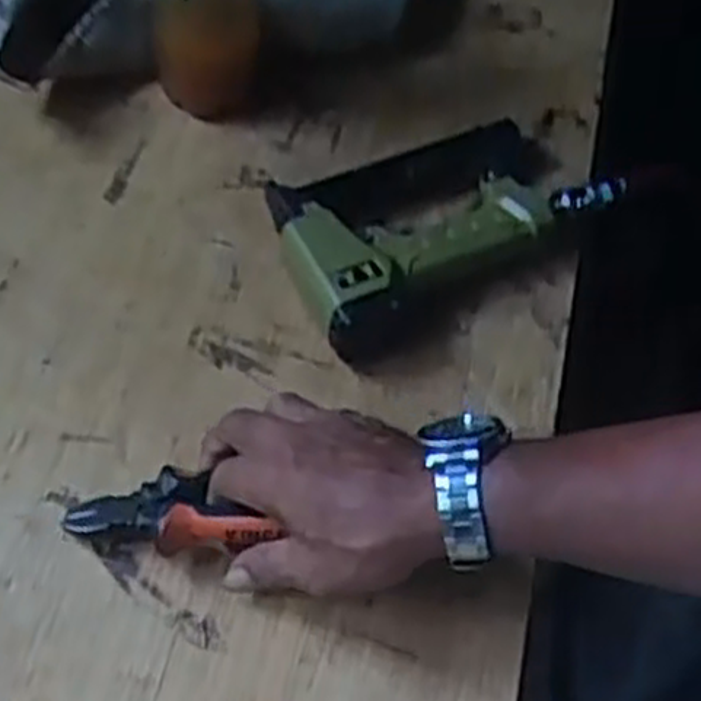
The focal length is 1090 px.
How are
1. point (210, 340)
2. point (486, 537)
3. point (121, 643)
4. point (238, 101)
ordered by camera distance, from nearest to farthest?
1. point (486, 537)
2. point (121, 643)
3. point (210, 340)
4. point (238, 101)

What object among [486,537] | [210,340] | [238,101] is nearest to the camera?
[486,537]

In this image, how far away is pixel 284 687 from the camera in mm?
548

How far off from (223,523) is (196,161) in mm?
304

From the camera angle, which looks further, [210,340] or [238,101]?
[238,101]

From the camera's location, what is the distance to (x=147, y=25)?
0.763m

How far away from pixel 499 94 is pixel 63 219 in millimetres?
340

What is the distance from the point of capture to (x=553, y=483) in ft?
1.574

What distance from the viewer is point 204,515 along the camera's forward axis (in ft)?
1.850

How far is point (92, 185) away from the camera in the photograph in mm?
744

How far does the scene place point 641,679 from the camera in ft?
4.064

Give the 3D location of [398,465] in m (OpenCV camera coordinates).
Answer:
(0.022, 0.053, 0.516)

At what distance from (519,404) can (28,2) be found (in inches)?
17.18

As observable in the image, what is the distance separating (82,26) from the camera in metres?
0.761

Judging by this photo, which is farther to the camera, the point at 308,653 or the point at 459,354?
the point at 459,354

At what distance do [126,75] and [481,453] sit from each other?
444mm

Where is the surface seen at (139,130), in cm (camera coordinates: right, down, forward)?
(-15.3, -16.0, 77.8)

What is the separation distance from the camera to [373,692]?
55.2 centimetres

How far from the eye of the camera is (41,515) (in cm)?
59.3

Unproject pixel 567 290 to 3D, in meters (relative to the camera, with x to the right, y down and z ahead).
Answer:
(0.134, -0.038, 0.697)

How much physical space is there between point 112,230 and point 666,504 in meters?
0.412

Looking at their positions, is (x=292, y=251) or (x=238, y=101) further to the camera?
(x=238, y=101)

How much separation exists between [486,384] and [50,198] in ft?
1.050
